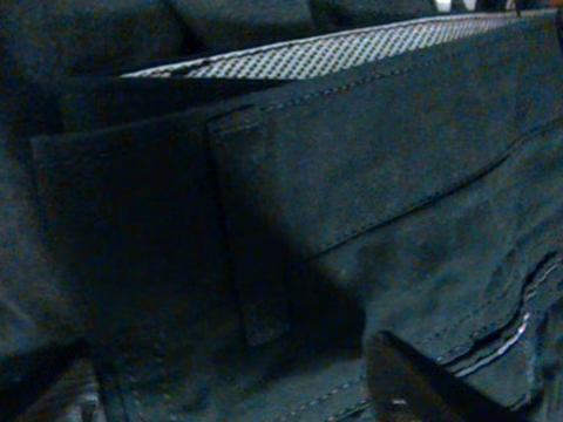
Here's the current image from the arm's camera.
Is the spot at <66, 399> farther from the camera than the spot at <231, 179>, or is it the other way around? Answer in JSON.
Answer:
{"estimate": "spot at <231, 179>"}
Could you work out the distance between the spot at <20, 209> and the spot at <36, 324>? I need it in inches. A rough figure will do. Answer in JSON.
Answer:
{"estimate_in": 1}
Relative to the camera, is the spot at <252, 354> farther off than the spot at <20, 209>? Answer in JSON.
Answer:
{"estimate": true}
please estimate depth for the spot at <36, 324>
I need it in inches. A rough figure will do. Answer in JSON.
Answer:
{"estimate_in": 3}
From where this photo was taken, how far away is the spot at <142, 311>? I need it in inches. A rough figure will do. Answer in JSON.
Answer:
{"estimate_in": 3}
Depth estimate for the spot at <54, 269>, please. I need it in inches. A rough figure will do. Answer in JSON.
Answer:
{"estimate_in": 3}
